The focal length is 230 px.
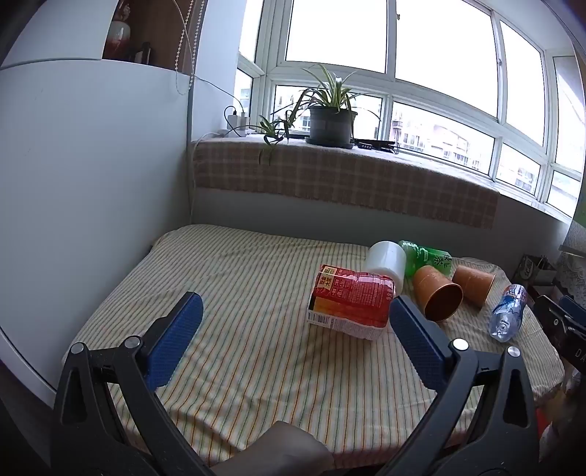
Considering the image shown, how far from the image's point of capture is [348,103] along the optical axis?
53.9cm

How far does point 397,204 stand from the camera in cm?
53.8

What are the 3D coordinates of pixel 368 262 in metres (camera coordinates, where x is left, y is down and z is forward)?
(-0.112, 0.045, 0.328)

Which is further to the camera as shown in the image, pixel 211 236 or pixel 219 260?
pixel 211 236

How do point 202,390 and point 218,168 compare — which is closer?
point 202,390

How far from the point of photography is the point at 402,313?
0.092 m

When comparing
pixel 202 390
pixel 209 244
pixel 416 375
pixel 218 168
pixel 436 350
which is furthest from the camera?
pixel 218 168

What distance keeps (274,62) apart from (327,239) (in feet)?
3.494

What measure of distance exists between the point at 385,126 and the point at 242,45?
88.1 cm

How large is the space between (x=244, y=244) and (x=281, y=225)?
16.8cm

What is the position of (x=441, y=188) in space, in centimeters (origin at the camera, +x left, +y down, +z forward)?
(-39.1, -11.7, 50.2)

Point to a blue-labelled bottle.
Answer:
[509,311]

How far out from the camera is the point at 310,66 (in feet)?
3.308

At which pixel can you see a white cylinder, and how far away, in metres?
(386, 262), 0.308 metres

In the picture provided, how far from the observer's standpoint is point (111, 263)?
329 mm

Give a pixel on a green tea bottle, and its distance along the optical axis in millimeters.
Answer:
(427, 256), 364 millimeters

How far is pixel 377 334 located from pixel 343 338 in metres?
0.052

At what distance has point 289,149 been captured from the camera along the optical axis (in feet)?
1.713

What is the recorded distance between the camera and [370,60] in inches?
37.48

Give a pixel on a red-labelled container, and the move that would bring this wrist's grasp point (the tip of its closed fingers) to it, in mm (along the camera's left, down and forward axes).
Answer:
[350,304], offset (-62, 44, 103)

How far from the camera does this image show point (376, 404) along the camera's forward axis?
176mm
